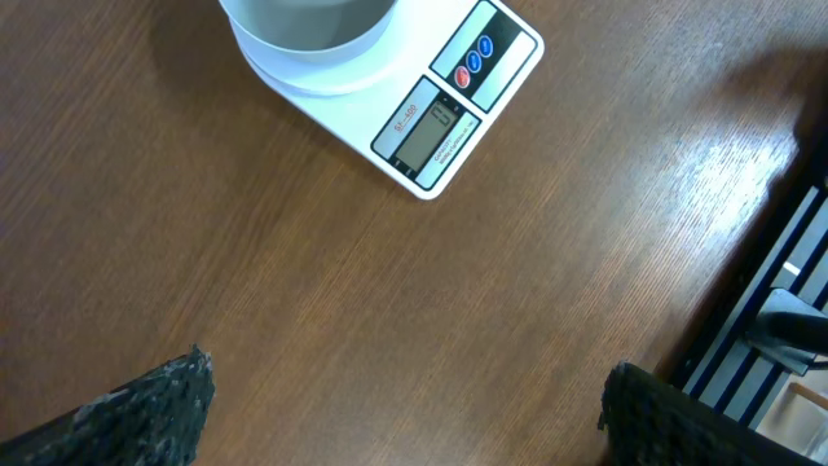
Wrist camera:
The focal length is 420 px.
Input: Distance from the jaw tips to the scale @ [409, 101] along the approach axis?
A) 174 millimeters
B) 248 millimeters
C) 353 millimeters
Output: B
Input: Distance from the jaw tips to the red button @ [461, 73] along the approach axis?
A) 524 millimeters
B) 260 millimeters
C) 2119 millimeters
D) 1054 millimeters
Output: B
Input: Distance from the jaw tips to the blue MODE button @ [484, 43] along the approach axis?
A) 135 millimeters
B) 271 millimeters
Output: B
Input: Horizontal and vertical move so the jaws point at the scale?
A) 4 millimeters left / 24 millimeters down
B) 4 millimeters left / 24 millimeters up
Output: B
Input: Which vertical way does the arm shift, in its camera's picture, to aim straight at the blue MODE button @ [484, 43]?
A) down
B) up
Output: B
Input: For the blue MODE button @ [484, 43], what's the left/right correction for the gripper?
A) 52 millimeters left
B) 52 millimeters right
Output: B
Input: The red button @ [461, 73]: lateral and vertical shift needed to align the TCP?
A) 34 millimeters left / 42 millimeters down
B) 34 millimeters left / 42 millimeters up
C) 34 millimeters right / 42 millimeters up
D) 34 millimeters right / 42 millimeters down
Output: C
